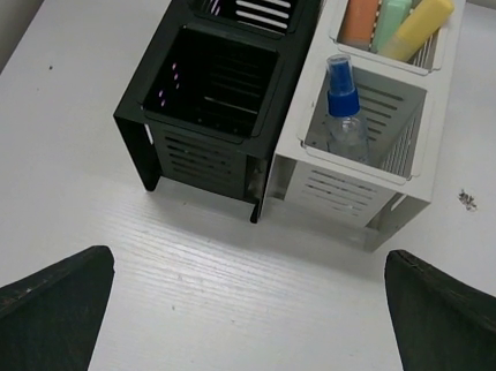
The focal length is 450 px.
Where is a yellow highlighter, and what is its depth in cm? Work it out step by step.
Location: (435, 8)
Edge pixels: (406, 18), (427, 37)
Size in pixels = sqrt((427 - 406)^2 + (37 - 18)^2) = 28 px
Physical size ≈ 2.2 cm
Distance = focal length * physical size / size in pixels = 450 * 2.2 / 28 = 35.4 cm
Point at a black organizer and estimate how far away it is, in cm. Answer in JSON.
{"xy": [233, 95], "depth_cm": 38.8}
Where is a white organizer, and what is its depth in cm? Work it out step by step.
Location: (374, 198)
Edge pixels: (298, 84), (441, 132)
Size in pixels = sqrt((441 - 298)^2 + (132 - 84)^2) = 151 px
Physical size ≈ 10.4 cm
Distance = focal length * physical size / size in pixels = 450 * 10.4 / 151 = 31.0 cm
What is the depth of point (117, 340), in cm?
36.8
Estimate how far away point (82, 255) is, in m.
0.131
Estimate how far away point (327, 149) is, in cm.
35.6
